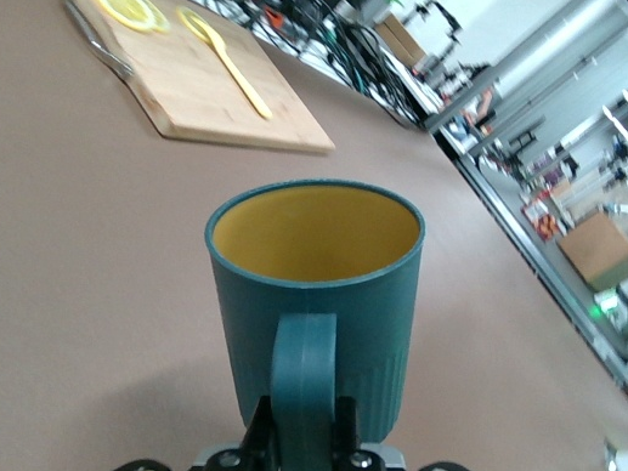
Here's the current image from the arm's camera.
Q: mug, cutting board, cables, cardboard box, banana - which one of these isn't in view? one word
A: Banana
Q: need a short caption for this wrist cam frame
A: A gripper at the handle of a teal mug with a yellow inside, above a plain tabletop.
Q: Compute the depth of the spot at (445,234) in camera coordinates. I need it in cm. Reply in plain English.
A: 91.3 cm, roughly.
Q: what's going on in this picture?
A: A gripper is at the handle of a teal mug over a brownish table, with a wooden board holding a yellow utensil behind it and a cluttered workspace in the background.
